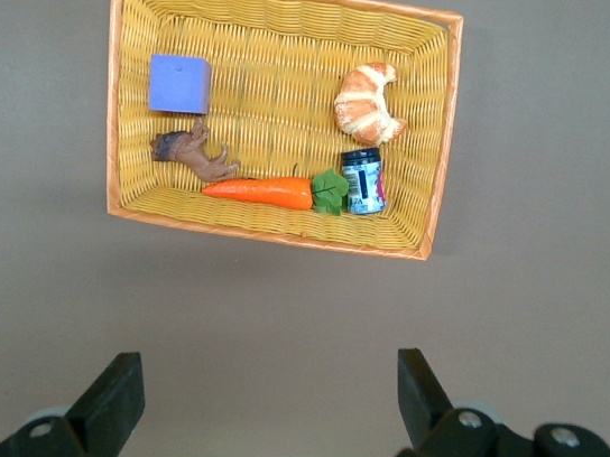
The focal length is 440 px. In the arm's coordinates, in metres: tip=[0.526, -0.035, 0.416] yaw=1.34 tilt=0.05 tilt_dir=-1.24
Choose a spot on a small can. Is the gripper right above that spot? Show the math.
Small can: pixel (361, 164)
Where the gripper would land: (302, 203)
Error right in the image ≈ 0.071 m
Error up in the image ≈ 0.048 m
Image right, in the arm's axes = (cos(yaw), sin(yaw)) = (cos(1.34), sin(1.34)) = (0.229, 0.973)
Image up, in the arm's axes = (-sin(yaw), cos(yaw)) = (-0.973, 0.229)
Move = error right * image right + error up * image up = 0.071 * (0.229, 0.973) + 0.048 * (-0.973, 0.229) = (-0.030, 0.080) m
Target = tip + move = (0.526, -0.035) + (-0.030, 0.080) = (0.496, 0.045) m
Length of the move = sqrt((-0.030)^2 + 0.080^2) = 0.085 m
Lined up (within 0.02 m)? 0.085 >= 0.02, so no
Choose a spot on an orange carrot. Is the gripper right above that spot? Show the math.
Orange carrot: pixel (289, 192)
Where the gripper would land: (302, 203)
Error right in the image ≈ -0.017 m
Error up in the image ≈ 0.014 m
Image right, in the arm's axes = (cos(yaw), sin(yaw)) = (cos(1.34), sin(1.34)) = (0.229, 0.973)
Image up, in the arm's axes = (-sin(yaw), cos(yaw)) = (-0.973, 0.229)
Move = error right * image right + error up * image up = -0.017 * (0.229, 0.973) + 0.014 * (-0.973, 0.229) = (-0.018, -0.013) m
Target = tip + move = (0.526, -0.035) + (-0.018, -0.013) = (0.508, -0.048) m
Length of the move = sqrt((-0.018)^2 + (-0.013)^2) = 0.022 m
Lined up (within 0.02 m)? 0.022 >= 0.02, so no
